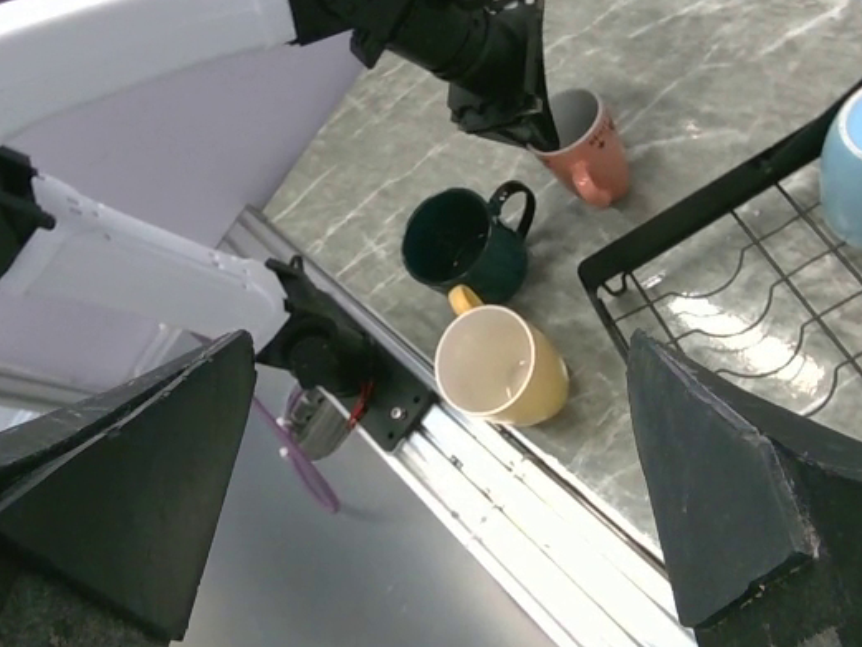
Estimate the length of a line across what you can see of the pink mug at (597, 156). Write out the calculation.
Actual size ≈ 9.5 cm
Edge pixels: (551, 110), (628, 187)
Size in the image = sqrt((628 - 551)^2 + (187 - 110)^2) = 109 px
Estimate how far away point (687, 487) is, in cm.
10.9
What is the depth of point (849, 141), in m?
0.369
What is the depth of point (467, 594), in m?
0.512
